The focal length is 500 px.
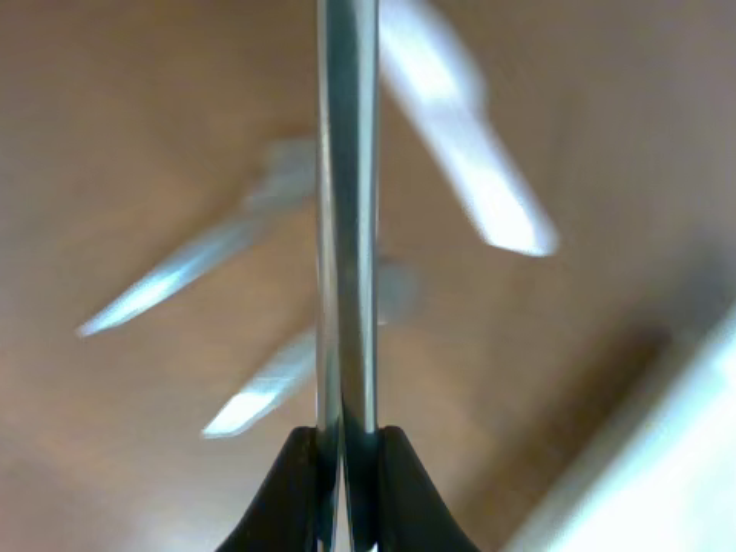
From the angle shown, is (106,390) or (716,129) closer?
(106,390)

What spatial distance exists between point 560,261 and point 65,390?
31.3cm

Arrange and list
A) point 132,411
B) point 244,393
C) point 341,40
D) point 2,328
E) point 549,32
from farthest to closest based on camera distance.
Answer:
point 549,32 → point 244,393 → point 132,411 → point 2,328 → point 341,40

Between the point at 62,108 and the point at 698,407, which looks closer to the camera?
the point at 62,108

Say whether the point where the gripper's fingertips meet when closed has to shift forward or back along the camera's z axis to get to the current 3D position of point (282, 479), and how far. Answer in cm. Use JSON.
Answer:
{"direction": "back", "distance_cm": 2.4}

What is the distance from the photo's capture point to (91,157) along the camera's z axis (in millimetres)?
234

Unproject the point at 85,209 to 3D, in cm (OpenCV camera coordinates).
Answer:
(-13.6, -3.2, 23.4)

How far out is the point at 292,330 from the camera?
0.910ft

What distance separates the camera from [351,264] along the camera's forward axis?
7.8 cm

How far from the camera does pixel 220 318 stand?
261 mm

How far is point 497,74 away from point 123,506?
334 millimetres

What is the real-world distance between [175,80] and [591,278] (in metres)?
0.30

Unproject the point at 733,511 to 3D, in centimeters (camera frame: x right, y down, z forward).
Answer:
(31.0, 20.0, 42.7)

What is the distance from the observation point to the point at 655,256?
1.287 ft

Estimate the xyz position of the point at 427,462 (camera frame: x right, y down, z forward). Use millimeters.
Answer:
(37, 118, 316)

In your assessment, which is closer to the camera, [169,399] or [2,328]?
[2,328]

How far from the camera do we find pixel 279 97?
270 millimetres

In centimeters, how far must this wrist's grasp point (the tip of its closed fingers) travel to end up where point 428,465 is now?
24.2

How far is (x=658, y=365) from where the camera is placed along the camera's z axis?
39.7cm

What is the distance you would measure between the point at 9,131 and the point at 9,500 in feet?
0.56

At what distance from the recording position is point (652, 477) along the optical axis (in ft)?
1.29

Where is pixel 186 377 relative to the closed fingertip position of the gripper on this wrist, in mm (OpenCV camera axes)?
(-91, 19, 161)

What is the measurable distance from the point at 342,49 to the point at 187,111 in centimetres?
21.2

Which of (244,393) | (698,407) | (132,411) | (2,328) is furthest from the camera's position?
(698,407)

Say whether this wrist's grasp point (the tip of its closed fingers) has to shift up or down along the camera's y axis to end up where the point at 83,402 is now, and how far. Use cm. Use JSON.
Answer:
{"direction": "down", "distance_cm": 2.8}

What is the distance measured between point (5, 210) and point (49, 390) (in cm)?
8.6

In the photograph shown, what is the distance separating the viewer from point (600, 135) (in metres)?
0.36
